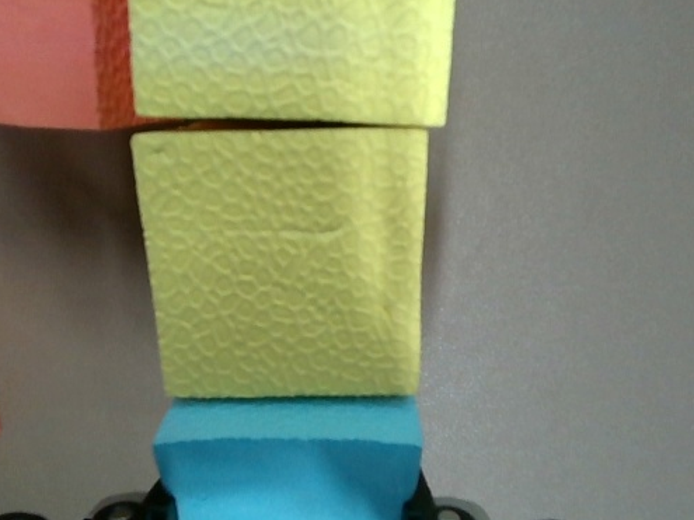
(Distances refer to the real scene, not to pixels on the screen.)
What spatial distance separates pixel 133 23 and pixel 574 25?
12.0cm

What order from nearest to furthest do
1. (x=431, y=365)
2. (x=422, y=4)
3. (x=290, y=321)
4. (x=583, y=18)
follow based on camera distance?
1. (x=422, y=4)
2. (x=290, y=321)
3. (x=583, y=18)
4. (x=431, y=365)

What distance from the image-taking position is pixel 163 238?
0.115m

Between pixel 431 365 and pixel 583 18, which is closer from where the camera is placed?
pixel 583 18

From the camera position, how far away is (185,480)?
12.0 cm

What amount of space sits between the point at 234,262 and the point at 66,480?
14.7 cm

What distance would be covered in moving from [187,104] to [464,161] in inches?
3.64

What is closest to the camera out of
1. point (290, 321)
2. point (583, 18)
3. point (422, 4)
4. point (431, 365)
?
point (422, 4)

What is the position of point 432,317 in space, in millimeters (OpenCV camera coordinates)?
(29, 19, 182)

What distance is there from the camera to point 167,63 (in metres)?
0.101

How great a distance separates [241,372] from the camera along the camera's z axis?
12.4 cm

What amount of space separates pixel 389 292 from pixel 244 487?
55mm

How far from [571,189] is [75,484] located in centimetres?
20.8

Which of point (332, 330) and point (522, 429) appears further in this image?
point (522, 429)

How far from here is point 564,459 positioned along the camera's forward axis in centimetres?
19.8

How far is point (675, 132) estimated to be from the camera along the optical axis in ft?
0.541

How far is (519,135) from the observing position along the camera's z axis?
0.165 meters

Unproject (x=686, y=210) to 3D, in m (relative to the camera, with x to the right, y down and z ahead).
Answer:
(0.106, -0.015, 0.172)

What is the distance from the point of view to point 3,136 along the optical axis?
16.6 cm

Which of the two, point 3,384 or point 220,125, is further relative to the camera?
point 3,384

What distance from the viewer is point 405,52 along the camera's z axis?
10.0 centimetres

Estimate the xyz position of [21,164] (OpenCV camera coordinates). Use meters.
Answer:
(-0.102, -0.030, 0.169)

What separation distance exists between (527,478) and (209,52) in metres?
0.182
